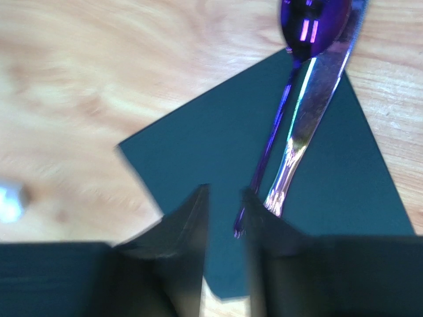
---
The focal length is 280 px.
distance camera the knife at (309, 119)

7.5 inches

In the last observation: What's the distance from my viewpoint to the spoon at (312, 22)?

5.7 inches

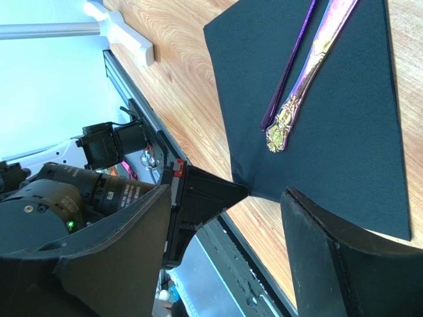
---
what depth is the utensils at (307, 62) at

8.2 inches

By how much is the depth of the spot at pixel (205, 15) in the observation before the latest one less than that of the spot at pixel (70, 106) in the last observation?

26.2 inches

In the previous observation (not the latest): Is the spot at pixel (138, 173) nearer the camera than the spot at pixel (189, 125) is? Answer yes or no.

No

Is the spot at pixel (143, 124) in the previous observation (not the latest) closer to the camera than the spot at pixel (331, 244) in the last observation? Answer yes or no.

No

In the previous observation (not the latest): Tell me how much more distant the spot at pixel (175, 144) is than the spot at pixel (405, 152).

2.6 inches

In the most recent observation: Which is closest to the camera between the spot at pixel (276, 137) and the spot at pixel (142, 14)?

The spot at pixel (276, 137)

